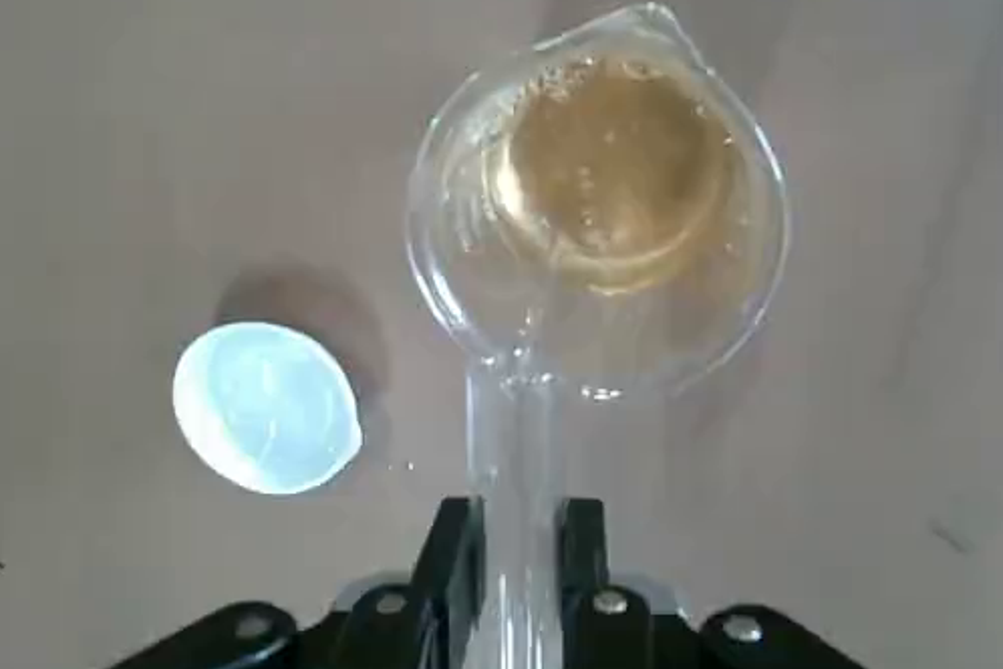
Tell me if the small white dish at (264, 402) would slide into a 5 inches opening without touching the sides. Yes.
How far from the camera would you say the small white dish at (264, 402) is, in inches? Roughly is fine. About 11 inches.
